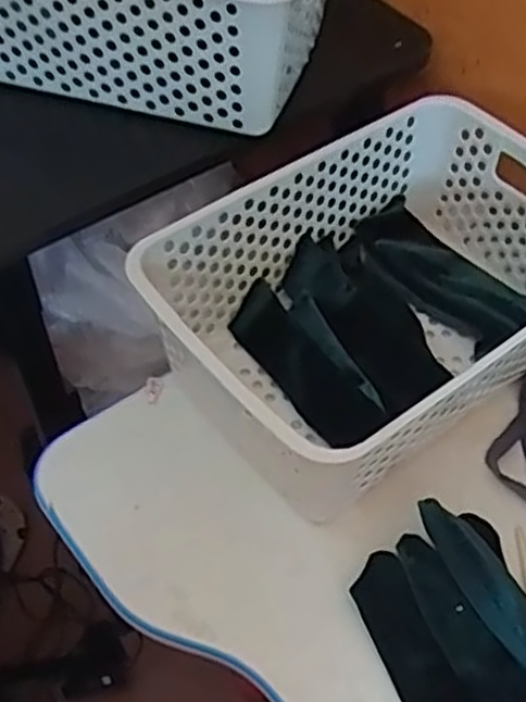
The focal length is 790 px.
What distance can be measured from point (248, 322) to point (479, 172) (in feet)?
0.739

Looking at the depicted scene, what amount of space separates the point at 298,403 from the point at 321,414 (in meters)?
0.021

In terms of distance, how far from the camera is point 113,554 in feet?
1.666

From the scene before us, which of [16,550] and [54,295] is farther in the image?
[16,550]

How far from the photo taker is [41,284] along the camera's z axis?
2.012 feet

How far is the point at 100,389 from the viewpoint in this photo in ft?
2.223

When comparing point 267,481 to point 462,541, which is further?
point 267,481

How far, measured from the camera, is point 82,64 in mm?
606

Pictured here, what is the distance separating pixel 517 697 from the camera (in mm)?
414

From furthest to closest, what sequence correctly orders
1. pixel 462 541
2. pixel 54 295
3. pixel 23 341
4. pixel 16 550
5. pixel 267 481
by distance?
pixel 16 550, pixel 23 341, pixel 54 295, pixel 267 481, pixel 462 541

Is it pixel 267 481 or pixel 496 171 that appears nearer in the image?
pixel 267 481

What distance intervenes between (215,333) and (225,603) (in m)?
0.211

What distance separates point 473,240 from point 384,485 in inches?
10.03

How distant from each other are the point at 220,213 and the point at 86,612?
29.02 inches

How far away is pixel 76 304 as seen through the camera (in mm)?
619

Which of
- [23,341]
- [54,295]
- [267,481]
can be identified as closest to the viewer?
[267,481]

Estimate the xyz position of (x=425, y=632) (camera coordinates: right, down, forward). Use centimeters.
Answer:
(9.5, 16.5, 44.3)

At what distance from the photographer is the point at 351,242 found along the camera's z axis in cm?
66.5

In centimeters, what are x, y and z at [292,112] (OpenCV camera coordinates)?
(2.5, -19.0, 64.8)

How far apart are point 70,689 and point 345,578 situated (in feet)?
2.309

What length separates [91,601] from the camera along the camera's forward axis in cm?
108.7

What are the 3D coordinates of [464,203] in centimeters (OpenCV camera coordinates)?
(16.8, -12.2, 66.1)

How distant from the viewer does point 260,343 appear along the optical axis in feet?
1.947
